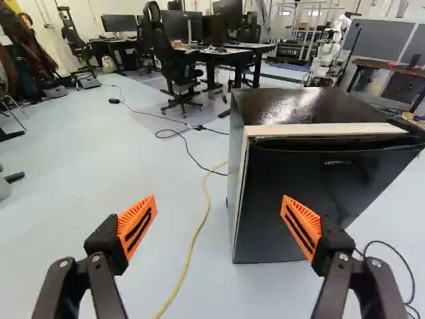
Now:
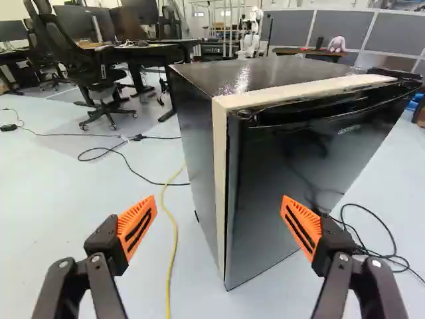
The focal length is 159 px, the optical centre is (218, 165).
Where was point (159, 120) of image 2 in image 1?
[218, 116]
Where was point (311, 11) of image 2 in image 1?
[411, 24]
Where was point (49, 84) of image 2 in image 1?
[145, 70]
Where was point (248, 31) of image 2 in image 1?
[328, 40]
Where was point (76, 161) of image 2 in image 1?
[153, 137]
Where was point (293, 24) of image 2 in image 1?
[386, 35]
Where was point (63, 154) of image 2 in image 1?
[146, 129]
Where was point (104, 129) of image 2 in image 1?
[177, 116]
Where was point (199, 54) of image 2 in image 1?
[274, 55]
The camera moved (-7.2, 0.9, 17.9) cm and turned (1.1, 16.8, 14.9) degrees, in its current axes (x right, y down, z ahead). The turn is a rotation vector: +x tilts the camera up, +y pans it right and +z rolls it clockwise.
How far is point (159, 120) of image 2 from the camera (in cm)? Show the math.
In image 1: (218, 116)
Lens distortion: small
Without the rotation = (218, 116) rotated by (-1.1, -16.8, -14.9) degrees = (157, 125)
Parallax in y = 125 − 120 = 5 px, too small to triangulate
Depth by eye ≈ 211.6 cm
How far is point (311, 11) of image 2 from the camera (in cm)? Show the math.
In image 1: (411, 24)
Lens distortion: too large to triangulate
Depth by eye ≈ 241.4 cm
